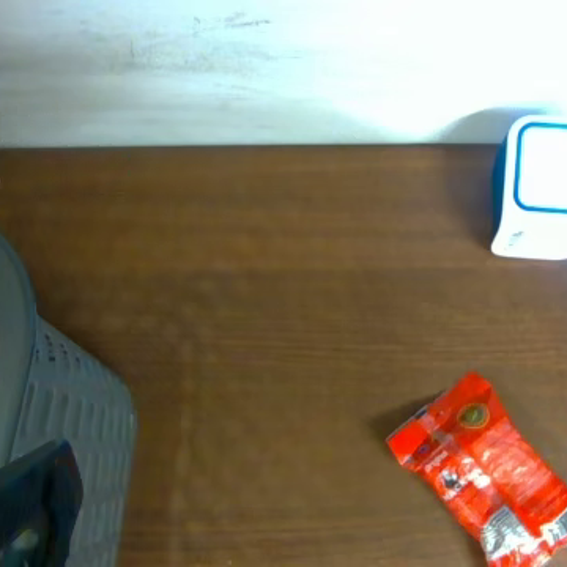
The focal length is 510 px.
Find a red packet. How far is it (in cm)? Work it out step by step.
Pixel: (460, 446)
Edge pixels: (452, 512), (533, 449)
Span in the image = sqrt((533 - 452)^2 + (512 - 449)^2) = 103 px
Real span: about 9.0 cm
Depth = focal length * real span / span in the image = 510 * 9.0 / 103 = 44.6 cm
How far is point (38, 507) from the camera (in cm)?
8.2
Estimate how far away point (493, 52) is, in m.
0.465
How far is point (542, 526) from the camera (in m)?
0.427
